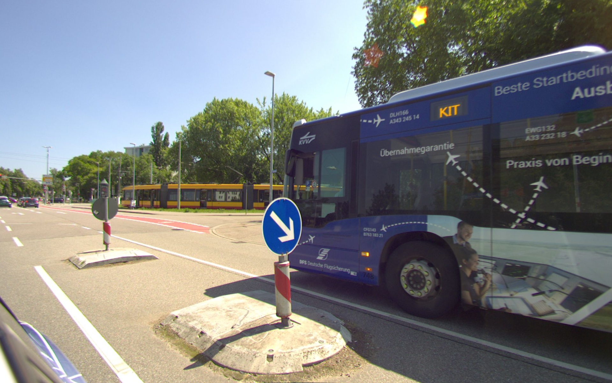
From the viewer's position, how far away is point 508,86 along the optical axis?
11.6ft

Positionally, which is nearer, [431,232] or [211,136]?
[431,232]

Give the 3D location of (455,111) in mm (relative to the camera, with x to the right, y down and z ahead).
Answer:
(1866, -926, 3854)

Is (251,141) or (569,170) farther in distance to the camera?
(251,141)

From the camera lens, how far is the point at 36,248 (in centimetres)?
968

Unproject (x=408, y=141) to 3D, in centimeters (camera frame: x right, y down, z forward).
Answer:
(142, -63, 420)

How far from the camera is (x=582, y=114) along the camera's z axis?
3.05 metres

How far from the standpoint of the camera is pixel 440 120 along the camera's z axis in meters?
3.94

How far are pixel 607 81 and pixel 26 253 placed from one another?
12231 millimetres

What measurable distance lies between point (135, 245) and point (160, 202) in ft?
110

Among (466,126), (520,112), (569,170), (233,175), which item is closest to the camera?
(569,170)

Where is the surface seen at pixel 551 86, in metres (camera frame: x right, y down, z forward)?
(2.52, -1.02, 3.20)

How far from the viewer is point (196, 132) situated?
175 feet

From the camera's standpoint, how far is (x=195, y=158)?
60831mm

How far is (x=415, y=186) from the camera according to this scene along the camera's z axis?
4.10 m

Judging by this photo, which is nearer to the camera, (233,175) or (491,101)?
(491,101)

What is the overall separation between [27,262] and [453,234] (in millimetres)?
9121

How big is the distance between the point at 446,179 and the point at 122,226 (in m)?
17.8

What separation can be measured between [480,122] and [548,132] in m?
1.03

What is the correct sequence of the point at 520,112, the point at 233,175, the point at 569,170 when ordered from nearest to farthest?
the point at 569,170 → the point at 520,112 → the point at 233,175

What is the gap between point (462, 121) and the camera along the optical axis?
3772 mm

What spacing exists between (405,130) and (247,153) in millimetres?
50485

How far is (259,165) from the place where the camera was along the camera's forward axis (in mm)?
55003
